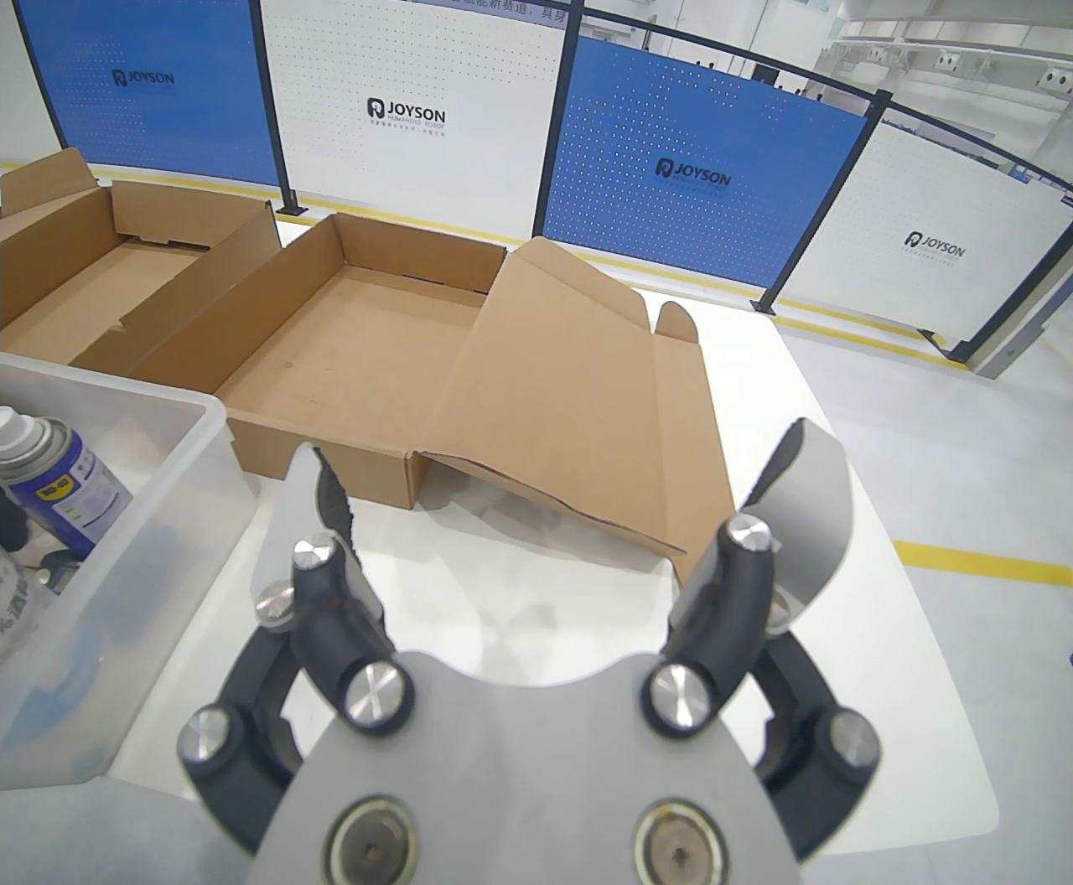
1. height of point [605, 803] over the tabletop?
21.5 cm
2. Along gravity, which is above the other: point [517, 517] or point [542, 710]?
Point [542, 710]
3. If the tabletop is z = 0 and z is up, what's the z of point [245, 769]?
19.7 cm
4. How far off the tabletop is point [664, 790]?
21.6 cm
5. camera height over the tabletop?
27.9 cm
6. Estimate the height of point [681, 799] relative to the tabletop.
21.7 cm
